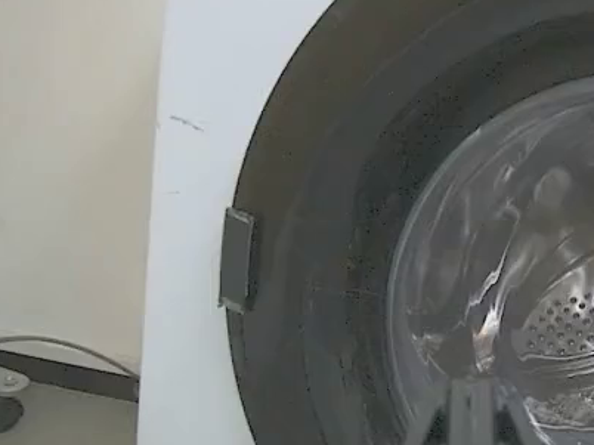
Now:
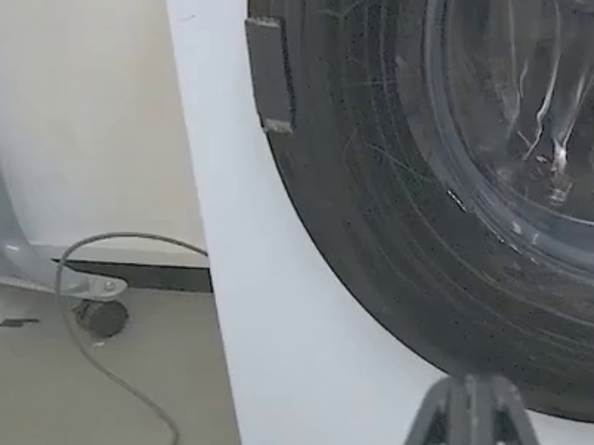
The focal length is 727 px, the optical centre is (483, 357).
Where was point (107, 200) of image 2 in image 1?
[27, 292]
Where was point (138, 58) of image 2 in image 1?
[92, 165]
